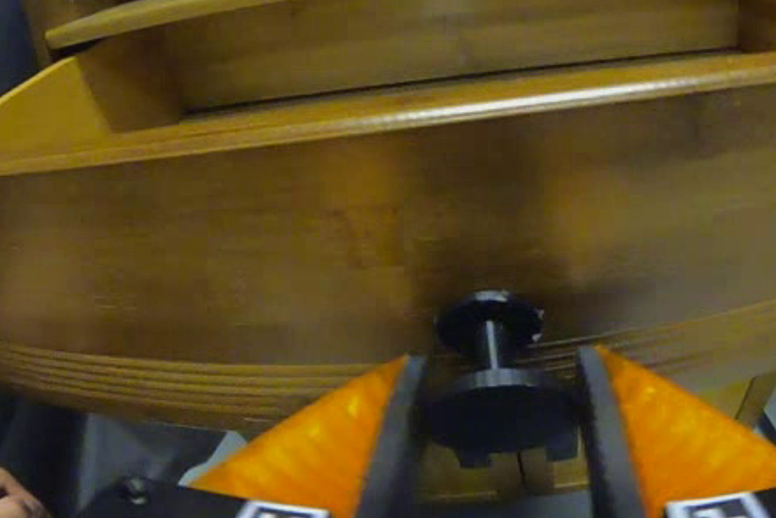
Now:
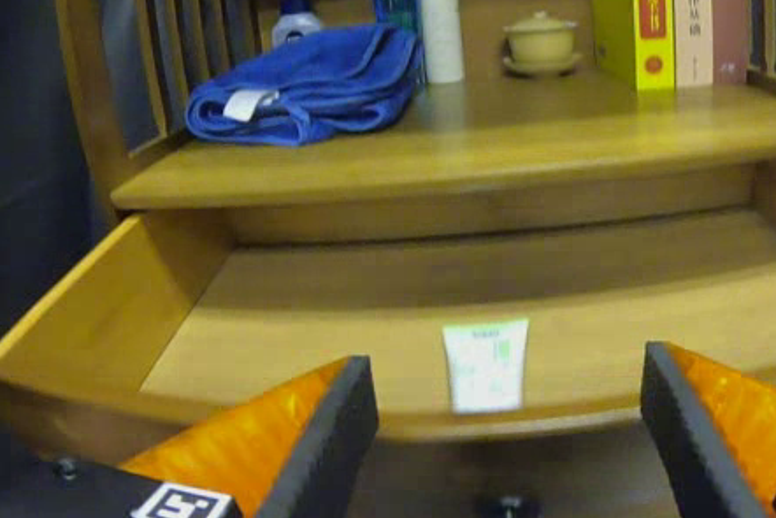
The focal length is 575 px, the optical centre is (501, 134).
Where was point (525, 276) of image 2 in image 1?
hidden
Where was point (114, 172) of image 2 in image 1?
[54, 18]
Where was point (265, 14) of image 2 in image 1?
out of view
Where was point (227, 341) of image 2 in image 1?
hidden
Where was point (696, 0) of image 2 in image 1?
out of view
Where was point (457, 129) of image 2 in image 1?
out of view
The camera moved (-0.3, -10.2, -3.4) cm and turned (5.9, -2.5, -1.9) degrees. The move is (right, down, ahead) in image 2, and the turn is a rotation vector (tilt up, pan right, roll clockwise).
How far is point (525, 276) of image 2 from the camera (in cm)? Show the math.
Match in image 1: hidden, so can't triangulate
Depth by eye ≈ 41.8 cm
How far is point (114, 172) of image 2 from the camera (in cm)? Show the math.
Match in image 1: (54, 18)
Lens distortion: too large to triangulate
Depth by eye ≈ 34.5 cm
